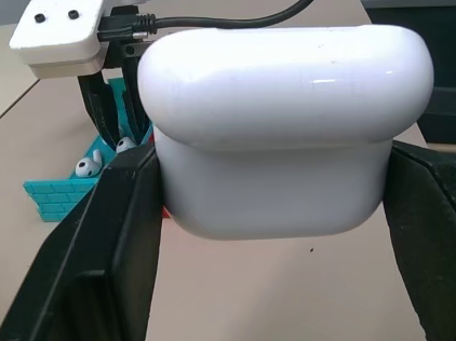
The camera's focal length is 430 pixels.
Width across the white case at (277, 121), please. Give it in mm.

46 mm

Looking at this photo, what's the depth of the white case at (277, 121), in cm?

7.1 cm

